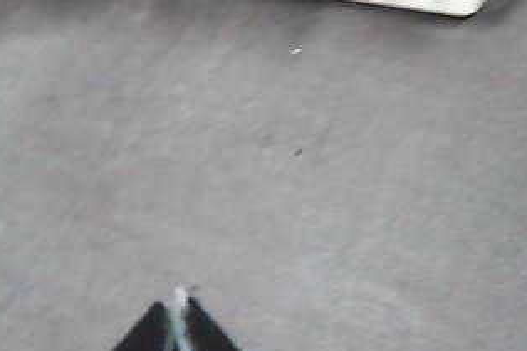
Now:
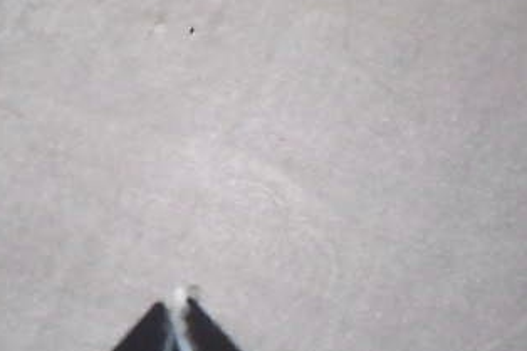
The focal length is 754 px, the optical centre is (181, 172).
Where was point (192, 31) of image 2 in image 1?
[299, 152]
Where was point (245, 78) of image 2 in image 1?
[355, 198]
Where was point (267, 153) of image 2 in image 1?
[381, 274]
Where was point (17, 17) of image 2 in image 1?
[133, 144]
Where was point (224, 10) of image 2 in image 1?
[330, 132]
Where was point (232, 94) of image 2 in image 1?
[342, 215]
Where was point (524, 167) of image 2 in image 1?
out of view
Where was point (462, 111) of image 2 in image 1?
out of view
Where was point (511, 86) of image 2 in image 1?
out of view
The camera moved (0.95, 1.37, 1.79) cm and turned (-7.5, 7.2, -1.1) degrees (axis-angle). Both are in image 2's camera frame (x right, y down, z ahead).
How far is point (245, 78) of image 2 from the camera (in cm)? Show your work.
Match in image 1: (355, 198)
Lens distortion: small
Corrected for the turn = (355, 198) rotated by (7.5, -7.2, 1.1) degrees = (258, 102)
Shift in y = 102 − 78 = 24 px
Pixels from centre = 102 − 172 = -70 px
Depth = (focal length × move down − pixels from centre × move ahead) ÷ shift = (754 × 1.37 − (-70) × 1.79) ÷ 24 = (1032.98 − (-125.3)) ÷ 24 = 1158.28 ÷ 24 = 48.3 cm
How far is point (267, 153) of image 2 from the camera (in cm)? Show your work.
Match in image 1: (381, 274)
Lens distortion: small
Corrected for the turn = (381, 274) rotated by (7.5, -7.2, 1.1) degrees = (280, 176)
Shift in y = 176 − 153 = 23 px
Pixels from centre = 176 − 172 = 4 px
Depth = (focal length × move down − pixels from centre × move ahead) ÷ shift = (754 × 1.37 − 4 × 1.79) ÷ 23 = (1032.98 − 7.16) ÷ 23 = 1025.82 ÷ 23 = 44.6 cm
